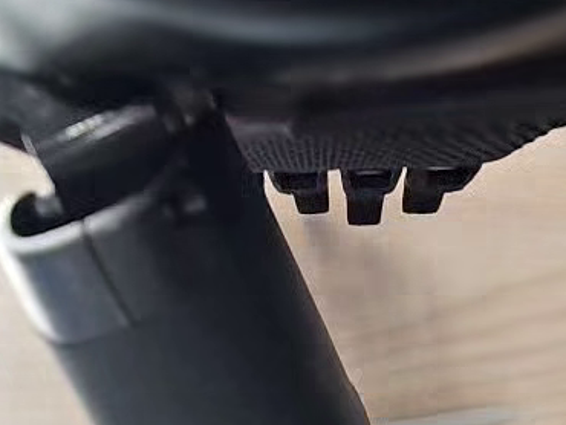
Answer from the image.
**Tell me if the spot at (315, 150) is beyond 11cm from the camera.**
No.

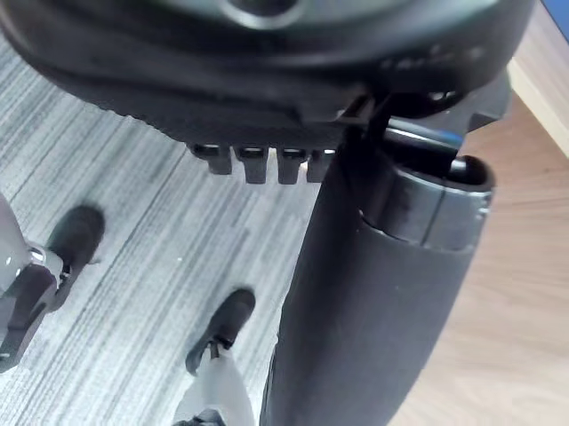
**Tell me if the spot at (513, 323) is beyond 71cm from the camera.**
No.

